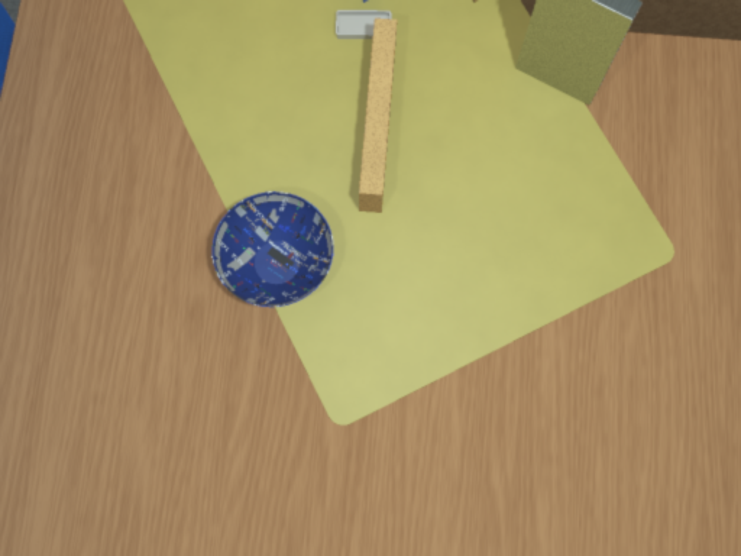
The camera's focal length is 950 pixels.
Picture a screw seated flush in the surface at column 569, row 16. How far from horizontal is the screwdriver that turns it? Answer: 0 deg
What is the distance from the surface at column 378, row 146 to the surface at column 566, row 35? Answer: 9 inches
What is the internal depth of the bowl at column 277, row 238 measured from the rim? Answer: 2 inches
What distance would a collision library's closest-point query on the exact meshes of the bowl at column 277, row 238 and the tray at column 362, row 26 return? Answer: 9 inches
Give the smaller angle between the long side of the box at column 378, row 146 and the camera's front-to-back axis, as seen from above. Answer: 3 deg
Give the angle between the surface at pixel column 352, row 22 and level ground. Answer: 3 deg
